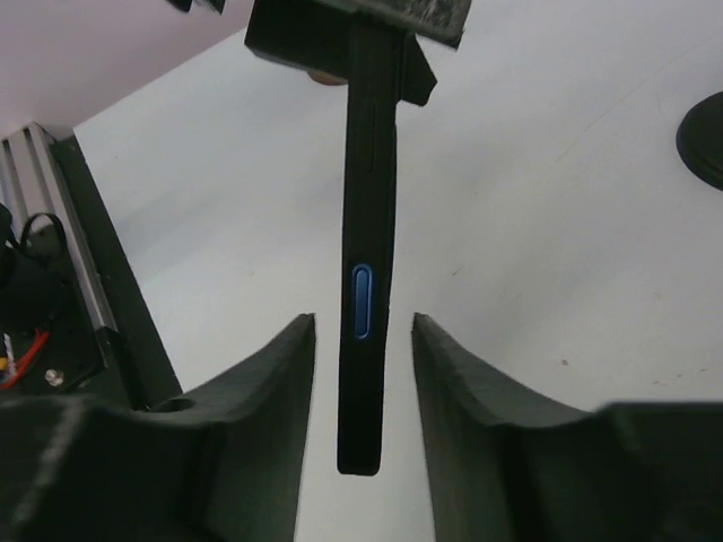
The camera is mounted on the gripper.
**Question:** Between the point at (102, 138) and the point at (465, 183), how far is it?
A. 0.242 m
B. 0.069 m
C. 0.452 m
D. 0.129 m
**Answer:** C

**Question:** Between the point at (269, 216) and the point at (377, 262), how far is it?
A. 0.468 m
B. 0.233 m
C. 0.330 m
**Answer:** C

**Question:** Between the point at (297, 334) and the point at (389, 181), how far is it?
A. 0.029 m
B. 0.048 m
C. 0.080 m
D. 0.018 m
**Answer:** B

